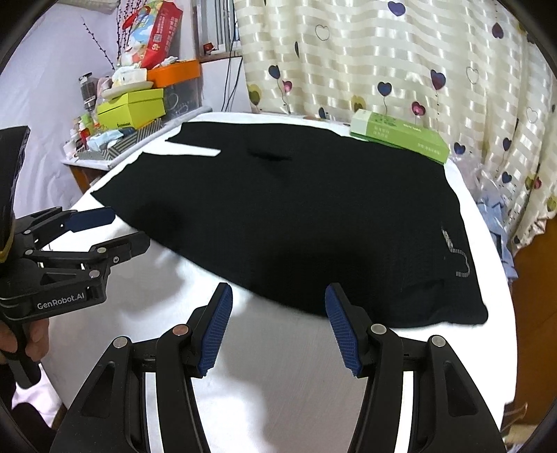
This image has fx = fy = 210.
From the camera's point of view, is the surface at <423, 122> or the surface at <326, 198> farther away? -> The surface at <423, 122>.
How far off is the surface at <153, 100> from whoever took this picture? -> Around 506 millimeters.
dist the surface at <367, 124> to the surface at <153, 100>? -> Around 635 millimeters.
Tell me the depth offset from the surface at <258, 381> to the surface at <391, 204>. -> Around 108 millimeters.
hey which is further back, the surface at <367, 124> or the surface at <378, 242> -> The surface at <367, 124>.
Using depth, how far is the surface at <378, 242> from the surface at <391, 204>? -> Around 72 millimeters.
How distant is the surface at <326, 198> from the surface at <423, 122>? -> Around 519 millimeters.
